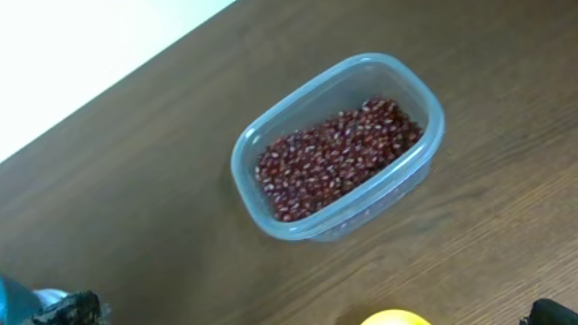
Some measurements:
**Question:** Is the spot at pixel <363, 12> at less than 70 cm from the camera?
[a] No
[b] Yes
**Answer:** [b]

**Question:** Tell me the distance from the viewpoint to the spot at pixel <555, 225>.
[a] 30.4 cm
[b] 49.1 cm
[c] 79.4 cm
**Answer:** [a]

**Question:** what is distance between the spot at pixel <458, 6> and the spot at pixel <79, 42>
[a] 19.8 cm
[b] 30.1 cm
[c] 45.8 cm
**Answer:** [c]

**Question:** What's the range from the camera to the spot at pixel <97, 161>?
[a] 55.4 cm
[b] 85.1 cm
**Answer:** [a]

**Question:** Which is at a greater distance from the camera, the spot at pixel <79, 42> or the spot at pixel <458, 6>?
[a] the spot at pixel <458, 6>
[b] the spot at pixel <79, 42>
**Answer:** [b]

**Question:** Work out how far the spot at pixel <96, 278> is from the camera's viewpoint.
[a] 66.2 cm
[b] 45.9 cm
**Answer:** [b]

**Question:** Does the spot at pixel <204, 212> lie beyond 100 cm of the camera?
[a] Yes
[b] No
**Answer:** [b]

